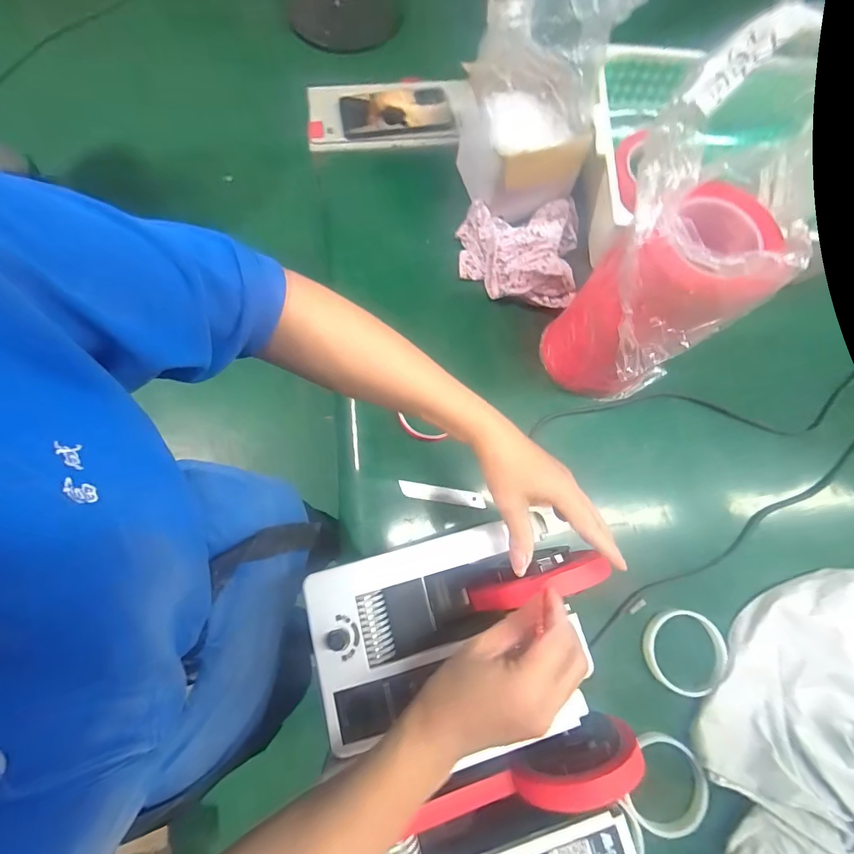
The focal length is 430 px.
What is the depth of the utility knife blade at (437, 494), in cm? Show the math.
Endpoints: (399, 488), (487, 502)
Physical size: about 10.6 cm
Apparent size = sqrt((487 - 399)^2 + (502 - 488)^2) = 89 px
Distance = focal length * physical size / apparent size = 430 * 10.6 / 89 = 51.2 cm
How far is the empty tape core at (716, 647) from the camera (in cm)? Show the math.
Endpoints: (684, 609), (685, 697)
Physical size: about 9.5 cm
Apparent size = sqrt((685 - 684)^2 + (697 - 609)^2) = 88 px
Distance = focal length * physical size / apparent size = 430 * 9.5 / 88 = 46.4 cm
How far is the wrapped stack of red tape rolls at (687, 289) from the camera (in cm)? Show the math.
Endpoints: (545, 368), (773, 215)
Physical size: about 28.0 cm
Apparent size = sqrt((773 - 545)^2 + (368 - 215)^2) = 275 px
Distance = focal length * physical size / apparent size = 430 * 28.0 / 275 = 43.8 cm
